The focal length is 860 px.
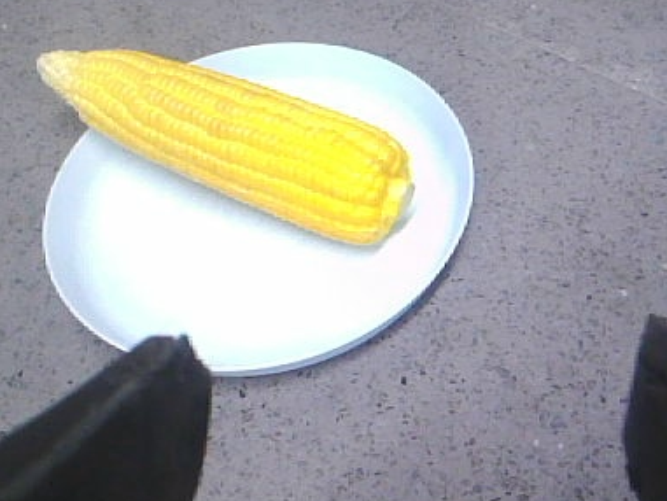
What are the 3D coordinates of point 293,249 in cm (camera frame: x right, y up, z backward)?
(-1.7, 0.0, -37.1)

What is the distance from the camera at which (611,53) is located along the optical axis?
422 millimetres

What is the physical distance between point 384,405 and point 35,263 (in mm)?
171

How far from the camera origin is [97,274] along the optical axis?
0.37 metres

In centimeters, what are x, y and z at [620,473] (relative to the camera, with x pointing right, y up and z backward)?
(9.9, -7.7, -29.5)

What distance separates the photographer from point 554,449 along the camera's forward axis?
0.30 meters

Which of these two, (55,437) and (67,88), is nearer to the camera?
(55,437)

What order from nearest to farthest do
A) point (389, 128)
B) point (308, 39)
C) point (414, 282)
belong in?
point (414, 282) < point (389, 128) < point (308, 39)

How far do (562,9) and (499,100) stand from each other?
78 millimetres

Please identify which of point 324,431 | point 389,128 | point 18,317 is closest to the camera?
point 324,431

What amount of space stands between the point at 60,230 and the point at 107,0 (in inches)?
7.36

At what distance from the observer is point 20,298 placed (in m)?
0.38

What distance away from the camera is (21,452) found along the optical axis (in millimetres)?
85

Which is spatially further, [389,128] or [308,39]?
[308,39]

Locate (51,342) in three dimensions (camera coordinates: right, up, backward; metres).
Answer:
(-0.113, -0.037, -0.365)

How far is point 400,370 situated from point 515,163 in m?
0.12

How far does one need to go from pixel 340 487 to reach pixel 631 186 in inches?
7.11

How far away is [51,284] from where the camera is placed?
383 mm

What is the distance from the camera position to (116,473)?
9.5cm

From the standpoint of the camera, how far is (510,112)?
16.06 inches

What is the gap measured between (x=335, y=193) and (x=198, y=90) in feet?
0.26

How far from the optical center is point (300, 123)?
1.144 feet

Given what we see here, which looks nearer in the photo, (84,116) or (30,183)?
(84,116)
